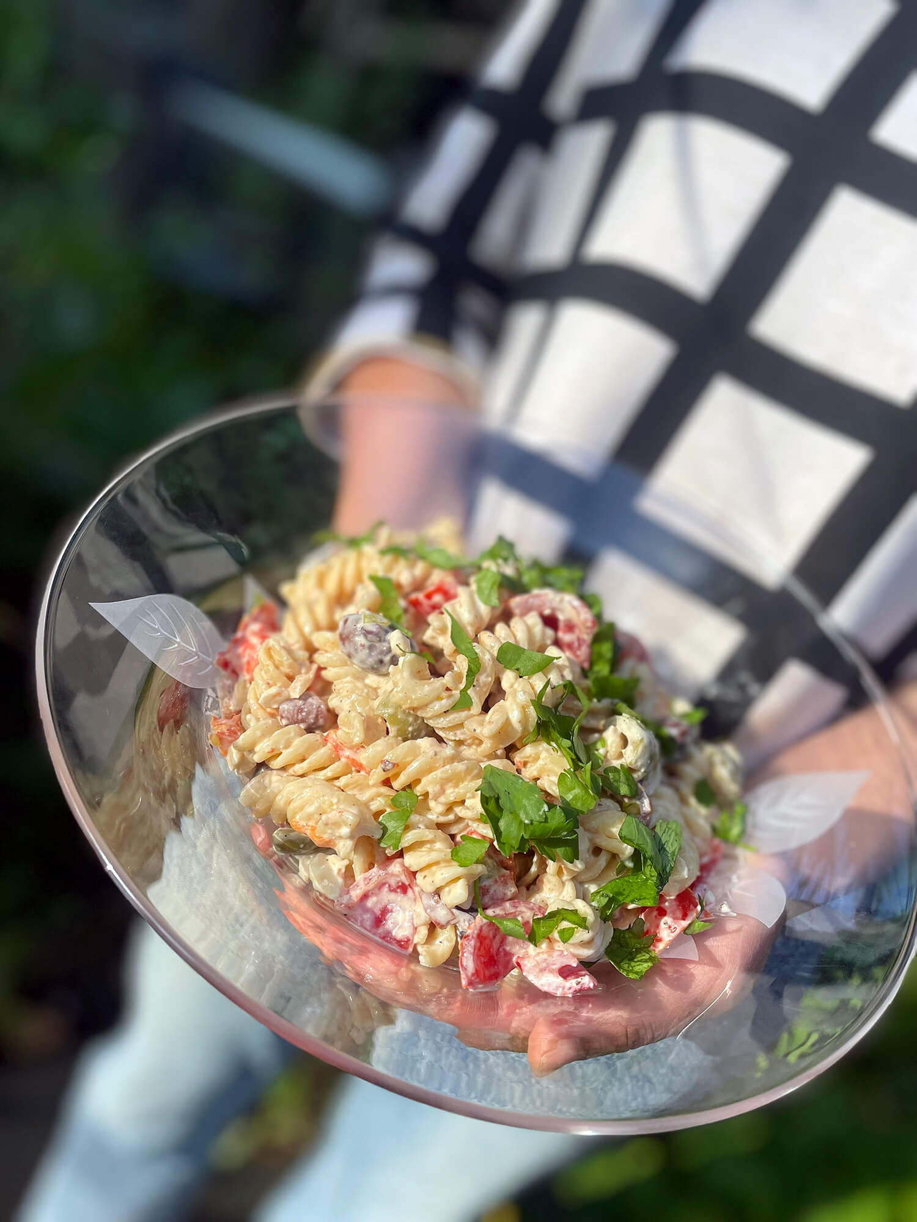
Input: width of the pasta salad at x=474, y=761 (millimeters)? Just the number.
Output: 166
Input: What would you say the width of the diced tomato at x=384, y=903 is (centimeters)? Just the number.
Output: 2.1
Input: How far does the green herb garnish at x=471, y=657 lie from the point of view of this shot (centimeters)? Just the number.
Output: 42.0
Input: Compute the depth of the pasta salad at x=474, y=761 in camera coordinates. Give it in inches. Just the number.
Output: 16.3
